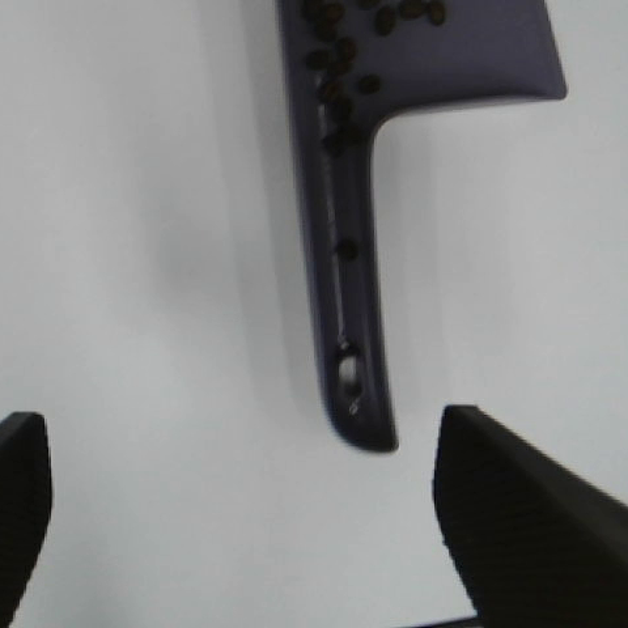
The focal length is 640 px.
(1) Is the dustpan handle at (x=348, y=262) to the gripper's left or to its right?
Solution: Hmm, right.
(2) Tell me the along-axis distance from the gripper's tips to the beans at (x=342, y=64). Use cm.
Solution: The beans at (x=342, y=64): 18.2 cm.
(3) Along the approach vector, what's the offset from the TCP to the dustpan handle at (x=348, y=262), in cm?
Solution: About 16.2 cm.
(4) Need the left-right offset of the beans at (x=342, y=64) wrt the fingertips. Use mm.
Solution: Estimate: 45 mm to the right.
